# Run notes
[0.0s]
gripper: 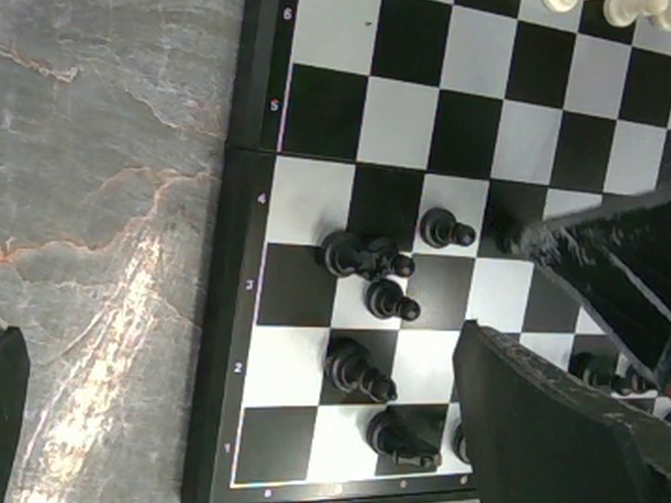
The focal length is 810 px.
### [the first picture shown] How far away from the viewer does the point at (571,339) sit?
Approx. 14.9 inches

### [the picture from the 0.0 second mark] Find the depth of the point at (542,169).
Approx. 13.8 inches

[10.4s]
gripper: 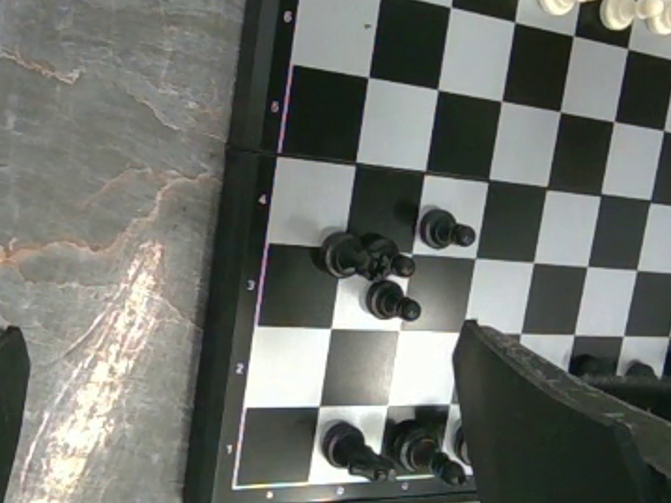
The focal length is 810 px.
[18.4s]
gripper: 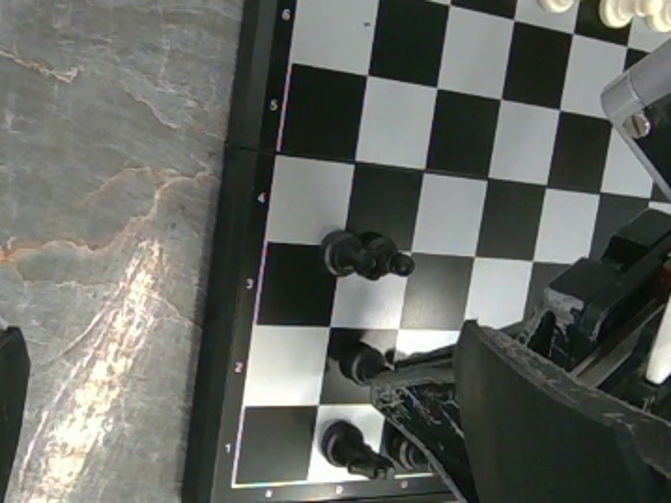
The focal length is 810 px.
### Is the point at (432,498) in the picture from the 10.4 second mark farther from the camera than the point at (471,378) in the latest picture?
Yes

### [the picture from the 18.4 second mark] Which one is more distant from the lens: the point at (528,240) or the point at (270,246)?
The point at (528,240)

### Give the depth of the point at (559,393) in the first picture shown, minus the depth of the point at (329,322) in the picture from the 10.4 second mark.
-8.2 inches

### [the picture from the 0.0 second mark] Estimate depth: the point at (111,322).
Approx. 11.4 inches

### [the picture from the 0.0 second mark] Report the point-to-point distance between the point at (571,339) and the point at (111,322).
Approx. 8.2 inches

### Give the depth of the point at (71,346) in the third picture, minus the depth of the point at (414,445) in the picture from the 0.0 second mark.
-2.0 inches

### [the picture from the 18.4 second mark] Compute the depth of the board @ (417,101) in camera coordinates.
Approx. 12.4 inches

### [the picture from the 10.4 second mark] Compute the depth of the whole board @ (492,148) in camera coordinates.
Approx. 13.3 inches

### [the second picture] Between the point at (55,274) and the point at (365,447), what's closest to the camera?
The point at (55,274)

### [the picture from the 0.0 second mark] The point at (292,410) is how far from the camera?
Approx. 12.4 inches

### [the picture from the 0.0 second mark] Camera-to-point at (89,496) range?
Approx. 11.7 inches

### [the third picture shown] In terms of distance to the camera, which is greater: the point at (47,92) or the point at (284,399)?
The point at (284,399)

